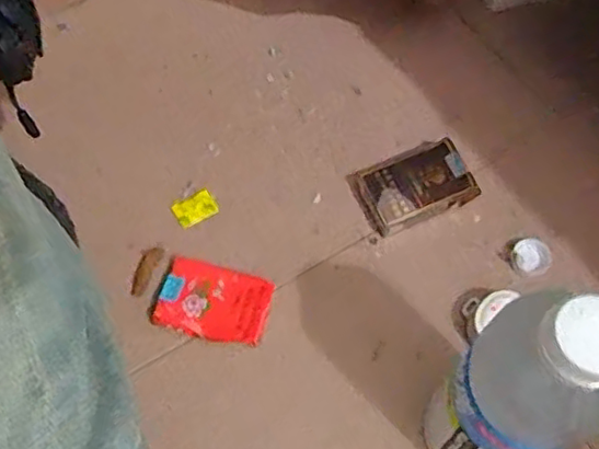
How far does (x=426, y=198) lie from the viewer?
577 mm

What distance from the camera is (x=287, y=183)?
61.2cm

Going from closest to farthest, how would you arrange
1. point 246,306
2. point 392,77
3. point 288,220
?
point 246,306
point 288,220
point 392,77

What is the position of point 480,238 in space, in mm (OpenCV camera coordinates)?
(155, 12, 580)

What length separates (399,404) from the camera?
0.523 m

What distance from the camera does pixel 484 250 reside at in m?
0.577

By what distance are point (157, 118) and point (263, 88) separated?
0.106 metres

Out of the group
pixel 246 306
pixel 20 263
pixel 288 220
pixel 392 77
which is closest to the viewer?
pixel 20 263

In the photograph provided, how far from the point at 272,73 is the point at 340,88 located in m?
0.068

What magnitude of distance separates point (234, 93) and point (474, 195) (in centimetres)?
24.8

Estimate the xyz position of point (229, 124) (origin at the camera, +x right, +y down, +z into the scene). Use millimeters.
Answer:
(-66, -94, 642)

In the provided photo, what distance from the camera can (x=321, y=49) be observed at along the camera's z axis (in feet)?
2.231

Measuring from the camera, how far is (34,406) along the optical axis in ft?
0.664

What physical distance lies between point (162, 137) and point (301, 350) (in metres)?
0.243

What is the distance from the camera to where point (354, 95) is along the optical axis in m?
0.658

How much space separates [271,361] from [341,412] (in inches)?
2.69

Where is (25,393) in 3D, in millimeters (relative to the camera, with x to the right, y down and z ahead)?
(-81, 50, 203)

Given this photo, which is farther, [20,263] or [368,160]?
[368,160]

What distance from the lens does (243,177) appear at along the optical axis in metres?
0.613

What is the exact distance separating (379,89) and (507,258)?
20.8 cm

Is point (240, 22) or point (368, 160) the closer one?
point (368, 160)

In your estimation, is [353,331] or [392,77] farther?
[392,77]

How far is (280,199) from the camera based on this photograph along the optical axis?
0.602 meters
